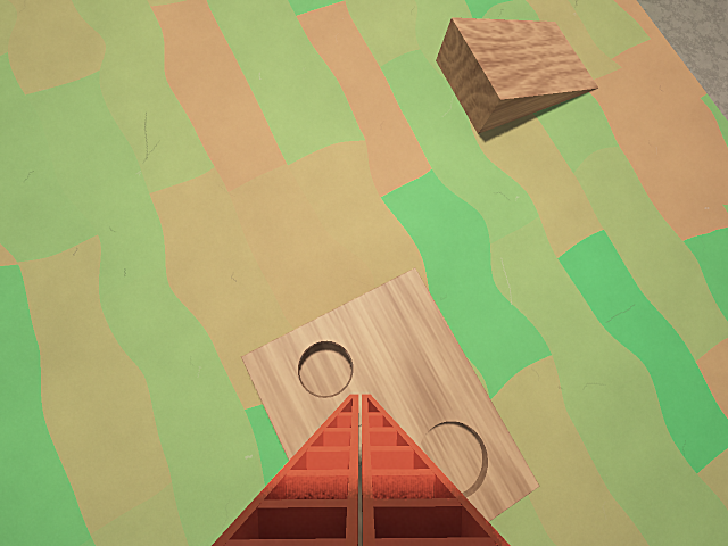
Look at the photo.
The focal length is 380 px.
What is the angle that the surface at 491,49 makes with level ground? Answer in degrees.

18 deg

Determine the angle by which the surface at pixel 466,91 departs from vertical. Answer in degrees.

0 deg

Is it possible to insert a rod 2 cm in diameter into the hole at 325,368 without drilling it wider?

Yep

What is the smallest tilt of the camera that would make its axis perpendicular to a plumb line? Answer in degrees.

75 deg

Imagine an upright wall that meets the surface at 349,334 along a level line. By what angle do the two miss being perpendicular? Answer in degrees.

0 deg

